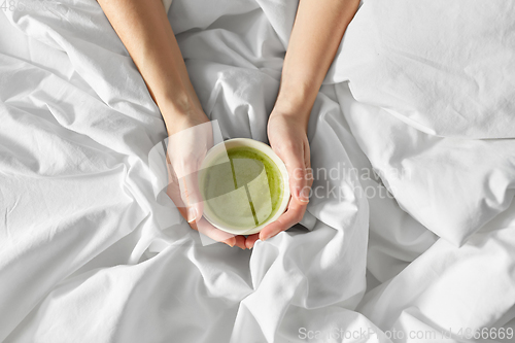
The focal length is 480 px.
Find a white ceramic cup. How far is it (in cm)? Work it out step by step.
Location: (264, 150)
Opposite edges: (237, 138), (251, 233)
Size in the image = sqrt((251 - 237)**2 + (233 - 138)**2) = 96 px
True size ~ 11.0 cm
Distance = focal length * true size / size in the image = 480 * 11.0 / 96 = 55.0 cm
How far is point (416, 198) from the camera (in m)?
0.532
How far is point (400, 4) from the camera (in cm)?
54.0
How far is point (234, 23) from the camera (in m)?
0.636
